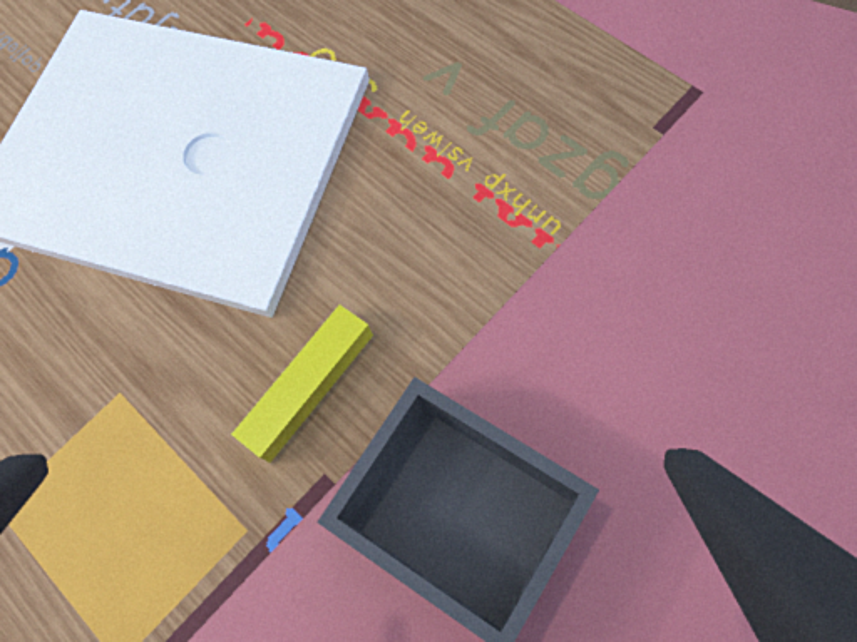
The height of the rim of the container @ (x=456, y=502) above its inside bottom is 1.1 inches.
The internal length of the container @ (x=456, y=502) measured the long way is 2.8 inches.
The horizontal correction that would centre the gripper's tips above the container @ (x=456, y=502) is 0.5 inches.
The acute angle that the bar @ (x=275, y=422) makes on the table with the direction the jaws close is 52°.
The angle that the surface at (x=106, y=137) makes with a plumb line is 90°.
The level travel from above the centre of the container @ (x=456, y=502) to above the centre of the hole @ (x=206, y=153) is 8.3 inches.
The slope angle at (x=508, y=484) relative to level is 0°.
